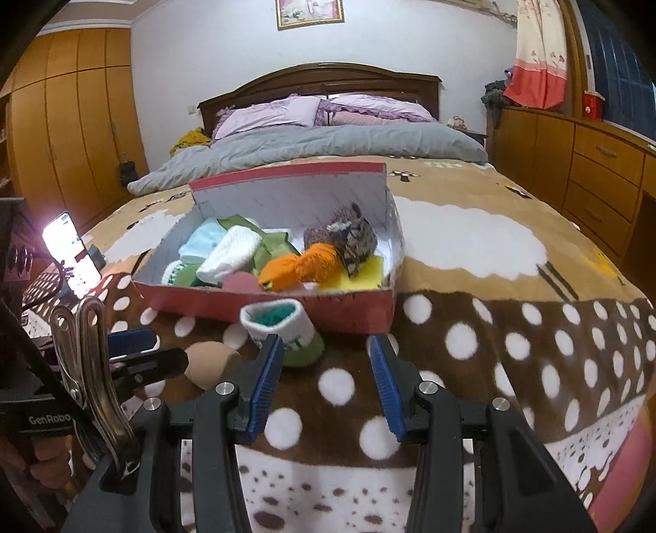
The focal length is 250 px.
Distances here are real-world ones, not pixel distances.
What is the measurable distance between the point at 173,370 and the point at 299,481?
4.05 inches

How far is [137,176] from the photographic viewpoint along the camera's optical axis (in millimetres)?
1902

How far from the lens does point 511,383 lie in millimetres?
146

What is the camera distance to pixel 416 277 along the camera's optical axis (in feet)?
0.809

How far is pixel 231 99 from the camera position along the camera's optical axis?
1714 millimetres

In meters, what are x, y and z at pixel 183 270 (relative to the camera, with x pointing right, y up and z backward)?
(-0.154, 0.005, -0.237)

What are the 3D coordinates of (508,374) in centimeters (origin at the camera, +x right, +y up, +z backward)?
(14.3, -7.9, -15.2)

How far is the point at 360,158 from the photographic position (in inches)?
31.34

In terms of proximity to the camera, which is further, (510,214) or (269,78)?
(269,78)

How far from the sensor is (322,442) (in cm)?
13.5

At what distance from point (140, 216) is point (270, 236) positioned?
0.654 meters

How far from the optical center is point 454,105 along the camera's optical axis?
1.576 m

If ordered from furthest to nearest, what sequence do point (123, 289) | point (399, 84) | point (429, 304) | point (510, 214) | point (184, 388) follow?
1. point (399, 84)
2. point (510, 214)
3. point (123, 289)
4. point (429, 304)
5. point (184, 388)

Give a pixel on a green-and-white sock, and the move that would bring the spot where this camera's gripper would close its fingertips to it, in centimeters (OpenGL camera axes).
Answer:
(287, 332), offset (-2.8, 0.0, -3.1)

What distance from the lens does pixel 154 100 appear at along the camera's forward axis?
1660 millimetres

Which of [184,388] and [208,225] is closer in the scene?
[184,388]

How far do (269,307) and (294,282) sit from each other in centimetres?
3.7

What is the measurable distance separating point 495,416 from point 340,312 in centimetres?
13.6
